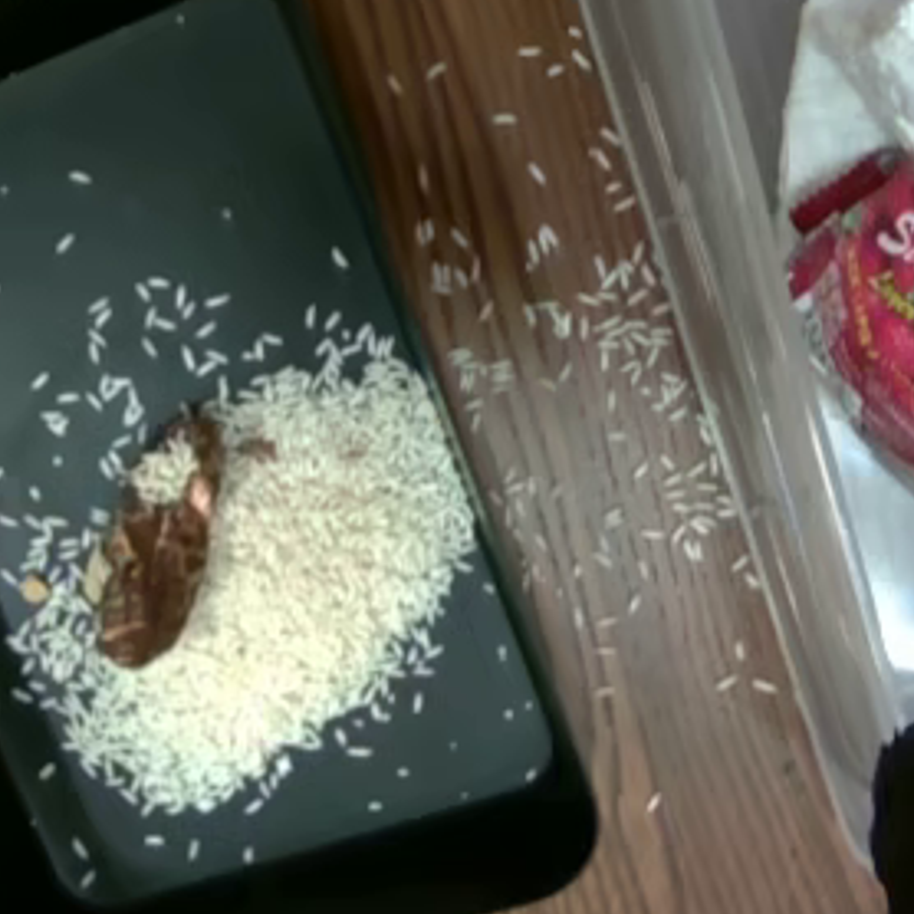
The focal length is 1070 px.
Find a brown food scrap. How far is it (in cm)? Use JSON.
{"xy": [159, 530], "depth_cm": 29.5}
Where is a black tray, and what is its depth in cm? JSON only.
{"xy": [129, 73], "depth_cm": 29.6}
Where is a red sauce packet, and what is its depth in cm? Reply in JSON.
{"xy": [882, 300], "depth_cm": 26.3}
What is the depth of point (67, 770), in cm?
33.4
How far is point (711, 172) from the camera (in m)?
0.280
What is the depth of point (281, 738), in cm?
32.2
